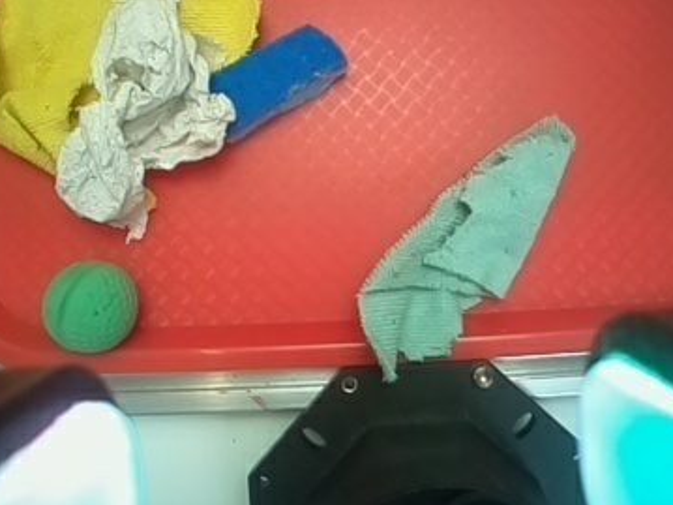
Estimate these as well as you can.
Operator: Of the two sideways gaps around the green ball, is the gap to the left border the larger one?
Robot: no
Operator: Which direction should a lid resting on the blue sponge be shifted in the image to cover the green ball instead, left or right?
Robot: left
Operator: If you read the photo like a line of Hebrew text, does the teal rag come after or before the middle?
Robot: before
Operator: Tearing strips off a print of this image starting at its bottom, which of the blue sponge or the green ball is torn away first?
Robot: the green ball
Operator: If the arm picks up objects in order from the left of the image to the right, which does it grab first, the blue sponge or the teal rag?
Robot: the blue sponge
